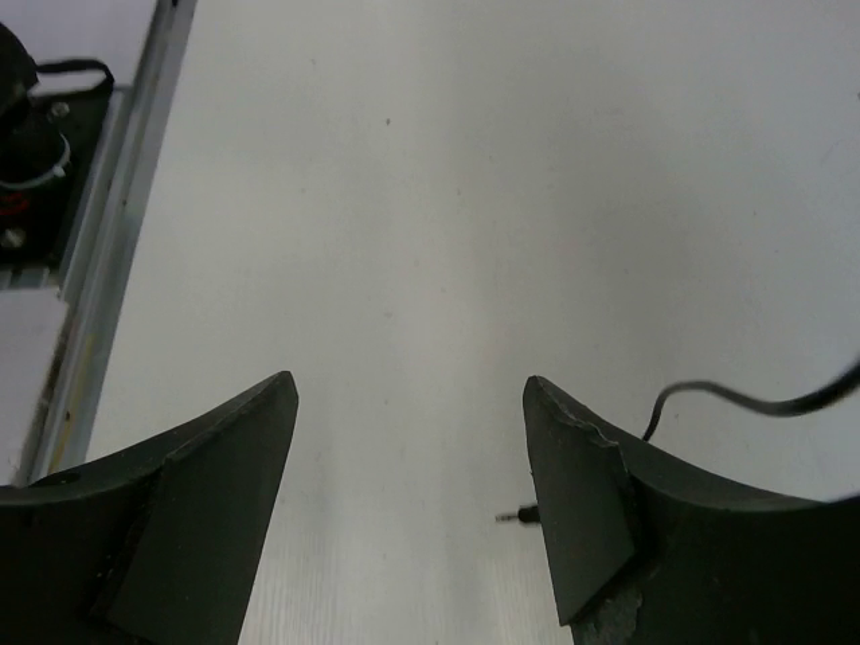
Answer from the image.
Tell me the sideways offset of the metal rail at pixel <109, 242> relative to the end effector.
Estimate: 248 mm left.
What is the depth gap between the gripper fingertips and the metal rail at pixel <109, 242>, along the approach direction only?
Looks like 230 mm.
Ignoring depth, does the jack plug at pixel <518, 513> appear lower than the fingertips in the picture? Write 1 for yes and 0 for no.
1.
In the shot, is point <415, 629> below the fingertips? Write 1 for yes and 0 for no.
1.
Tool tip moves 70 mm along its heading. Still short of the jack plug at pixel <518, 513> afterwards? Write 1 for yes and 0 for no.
0
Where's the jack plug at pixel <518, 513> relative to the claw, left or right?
Right, no doubt.
